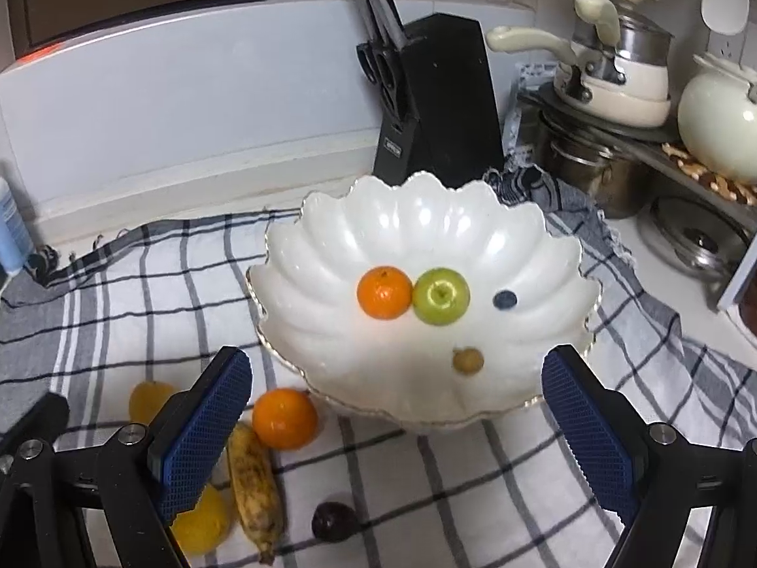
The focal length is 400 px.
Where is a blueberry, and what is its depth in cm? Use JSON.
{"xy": [505, 299], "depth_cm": 36.0}
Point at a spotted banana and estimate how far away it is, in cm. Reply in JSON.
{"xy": [257, 491], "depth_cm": 20.5}
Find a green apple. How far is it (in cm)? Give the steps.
Location: (441, 296)
Edge pixels: (412, 297), (470, 297)
Span in pixels = 470 − 412 = 58 px
Actual span ≈ 4.8 cm
Distance from the camera = focal length × actual span ÷ span in pixels = 400 × 4.8 ÷ 58 = 33.1 cm
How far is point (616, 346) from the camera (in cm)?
33.1
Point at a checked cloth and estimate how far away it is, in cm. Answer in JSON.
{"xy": [456, 507], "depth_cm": 22.4}
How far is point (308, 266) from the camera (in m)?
0.375
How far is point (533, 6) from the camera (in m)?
0.556
